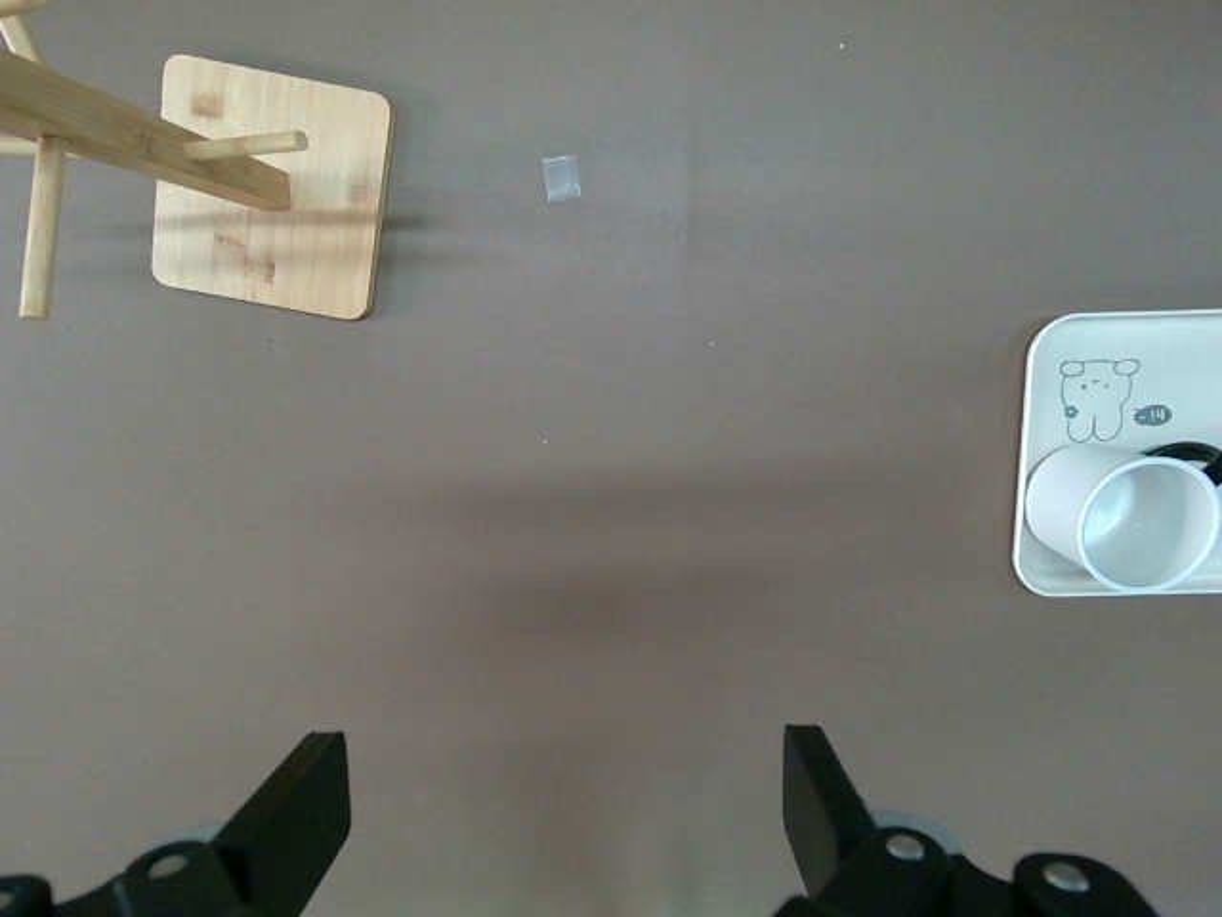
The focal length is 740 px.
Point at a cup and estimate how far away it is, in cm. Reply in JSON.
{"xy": [1135, 516], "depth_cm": 55.9}
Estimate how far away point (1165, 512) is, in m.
0.53
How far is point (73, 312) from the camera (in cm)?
55.5
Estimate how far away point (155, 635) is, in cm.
60.4
